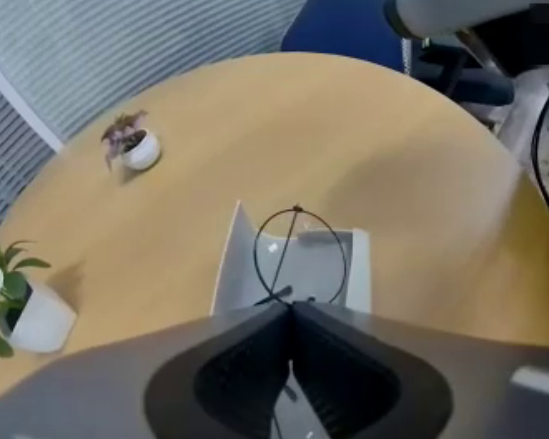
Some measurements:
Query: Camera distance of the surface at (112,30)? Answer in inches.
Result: Around 19.2 inches.
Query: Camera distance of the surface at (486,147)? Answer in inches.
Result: Around 8.4 inches.
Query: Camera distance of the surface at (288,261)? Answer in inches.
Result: Around 8.6 inches.
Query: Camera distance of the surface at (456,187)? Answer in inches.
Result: Around 8.1 inches.
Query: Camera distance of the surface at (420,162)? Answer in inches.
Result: Around 9.1 inches.
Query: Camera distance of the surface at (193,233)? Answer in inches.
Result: Around 10.6 inches.
